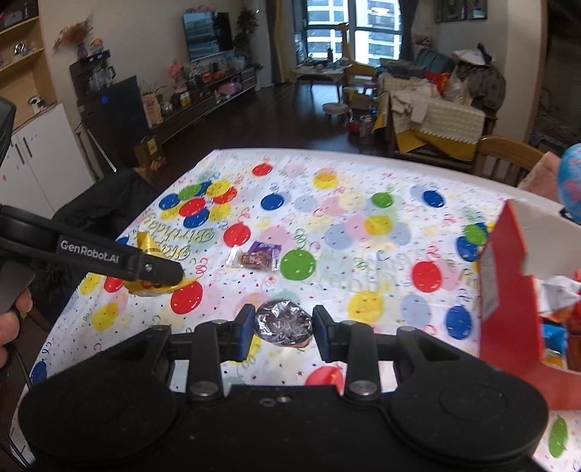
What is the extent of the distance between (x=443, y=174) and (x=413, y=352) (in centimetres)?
52.7

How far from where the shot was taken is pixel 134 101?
5.809 feet

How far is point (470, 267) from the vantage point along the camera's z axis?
307mm

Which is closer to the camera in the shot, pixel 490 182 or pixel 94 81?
pixel 490 182

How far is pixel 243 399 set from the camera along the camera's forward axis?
0.177 feet

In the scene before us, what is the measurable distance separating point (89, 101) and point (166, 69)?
49.68 inches

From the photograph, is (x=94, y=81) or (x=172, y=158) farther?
(x=172, y=158)

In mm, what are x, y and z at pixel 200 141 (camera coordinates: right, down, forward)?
(-861, -1088, 2520)

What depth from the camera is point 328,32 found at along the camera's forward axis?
139.35 inches

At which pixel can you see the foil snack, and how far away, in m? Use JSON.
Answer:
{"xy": [284, 322], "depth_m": 0.135}

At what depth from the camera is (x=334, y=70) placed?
9.355ft

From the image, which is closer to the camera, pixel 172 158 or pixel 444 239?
pixel 444 239

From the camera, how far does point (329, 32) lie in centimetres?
353.7

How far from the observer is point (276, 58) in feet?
12.622

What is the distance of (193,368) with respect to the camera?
65 mm

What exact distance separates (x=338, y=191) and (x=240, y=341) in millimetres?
386

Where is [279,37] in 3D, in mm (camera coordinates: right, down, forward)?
(-103, -3611, 3610)

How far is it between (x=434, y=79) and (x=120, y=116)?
2.622 m
